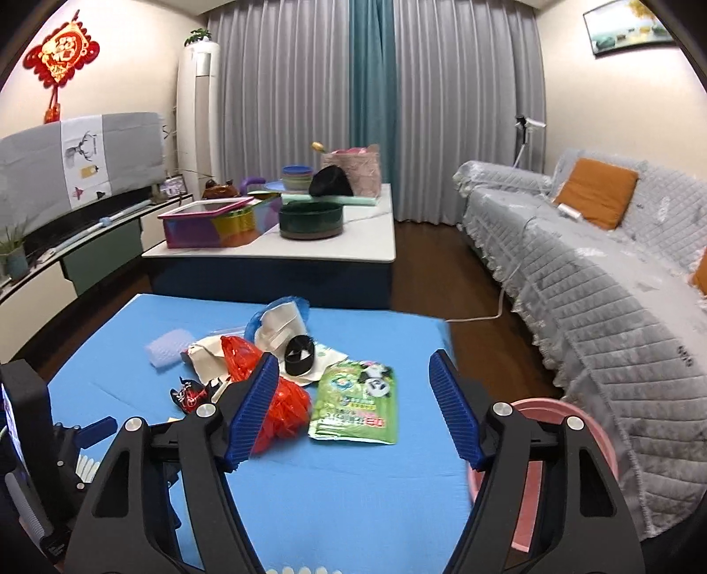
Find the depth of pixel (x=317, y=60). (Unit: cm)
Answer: 164.9
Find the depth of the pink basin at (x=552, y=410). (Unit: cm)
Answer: 31.2
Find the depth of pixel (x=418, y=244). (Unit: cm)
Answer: 179.7
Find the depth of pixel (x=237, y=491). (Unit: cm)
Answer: 19.9
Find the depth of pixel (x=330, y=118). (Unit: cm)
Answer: 191.0
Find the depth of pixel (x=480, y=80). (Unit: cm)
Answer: 157.3
